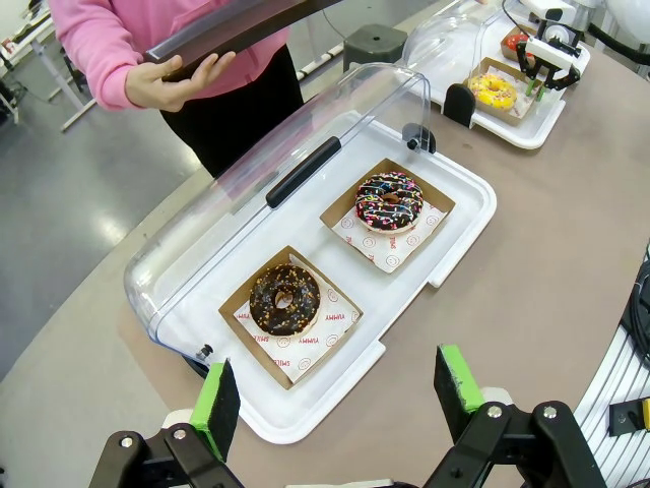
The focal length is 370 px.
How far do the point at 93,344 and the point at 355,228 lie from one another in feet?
5.143

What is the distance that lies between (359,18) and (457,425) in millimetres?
2901

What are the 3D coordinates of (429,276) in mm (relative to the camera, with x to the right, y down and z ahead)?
(132, 34, 452)

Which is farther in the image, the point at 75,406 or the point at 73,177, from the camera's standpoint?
the point at 73,177

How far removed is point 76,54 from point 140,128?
2.009 metres

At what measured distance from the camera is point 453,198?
50.7 cm

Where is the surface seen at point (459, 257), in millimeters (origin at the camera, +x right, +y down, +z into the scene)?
(175, 11, 455)

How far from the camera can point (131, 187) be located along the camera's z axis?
6.239 feet

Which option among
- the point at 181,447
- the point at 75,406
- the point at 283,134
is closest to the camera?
the point at 181,447

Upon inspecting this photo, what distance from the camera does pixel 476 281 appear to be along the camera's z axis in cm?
46.3

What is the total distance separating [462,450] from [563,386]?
1.402ft

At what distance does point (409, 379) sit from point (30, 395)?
2.004 metres

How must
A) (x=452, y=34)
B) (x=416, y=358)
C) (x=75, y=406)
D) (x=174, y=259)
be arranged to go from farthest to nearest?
(x=75, y=406)
(x=452, y=34)
(x=416, y=358)
(x=174, y=259)

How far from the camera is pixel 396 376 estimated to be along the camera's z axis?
42.5 centimetres

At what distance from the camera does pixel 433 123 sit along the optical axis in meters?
0.595

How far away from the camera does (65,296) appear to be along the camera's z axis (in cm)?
162.0

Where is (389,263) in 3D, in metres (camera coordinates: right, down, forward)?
(0.084, 0.019, 0.472)

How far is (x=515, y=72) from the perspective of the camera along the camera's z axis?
604 mm

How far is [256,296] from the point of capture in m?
0.464

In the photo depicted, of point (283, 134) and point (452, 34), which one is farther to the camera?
point (452, 34)

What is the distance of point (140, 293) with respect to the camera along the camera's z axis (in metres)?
0.324

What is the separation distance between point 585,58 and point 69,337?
2.263 metres

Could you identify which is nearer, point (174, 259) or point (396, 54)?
point (174, 259)
